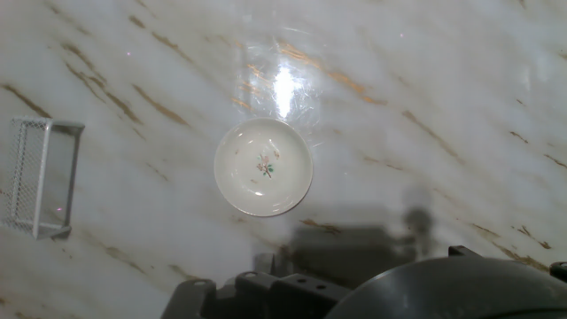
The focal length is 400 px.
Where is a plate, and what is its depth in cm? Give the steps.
Position in the image: (262, 156)
Edges: (214, 167), (312, 167)
Span in the image = 312 - 214 = 98 px
Real span ≈ 10.4 cm
Depth = focal length × real span / span in the image = 400 × 10.4 / 98 = 42.4 cm
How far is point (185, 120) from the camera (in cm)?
42.7
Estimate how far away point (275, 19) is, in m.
0.425
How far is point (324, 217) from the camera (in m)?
0.429
